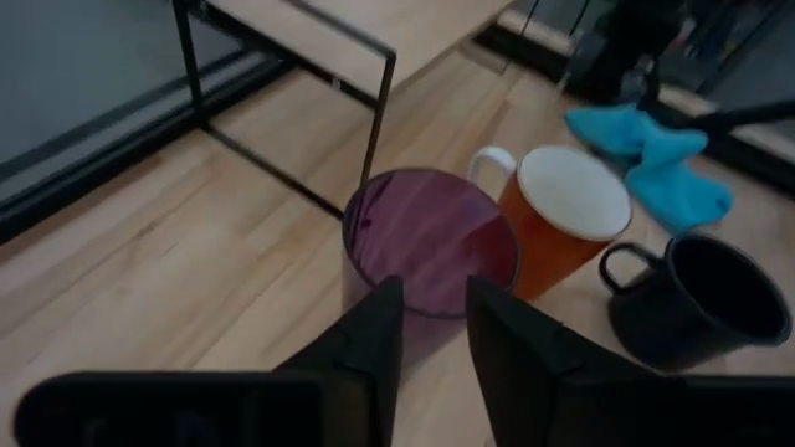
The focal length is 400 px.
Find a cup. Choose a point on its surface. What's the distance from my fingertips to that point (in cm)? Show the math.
Where the fingertips would meet: pixel (437, 297), depth ≈ 11.0 cm
Cup: pixel (699, 308), depth ≈ 29.9 cm
Ahead = object depth - fingertip depth = 29.9 - 11.0 = 18.9 cm
Right of the fingertips ≈ 21.5 cm
Down from the fingertips ≈ 4.2 cm
Total distance = √(ahead² + right² + down²) = √(18.9² + 21.5² + 4.2²) = 28.9 cm
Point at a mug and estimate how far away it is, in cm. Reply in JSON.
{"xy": [564, 199], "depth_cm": 29.8}
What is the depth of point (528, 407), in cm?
6.7
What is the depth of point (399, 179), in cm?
22.2
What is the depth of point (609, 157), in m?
0.544
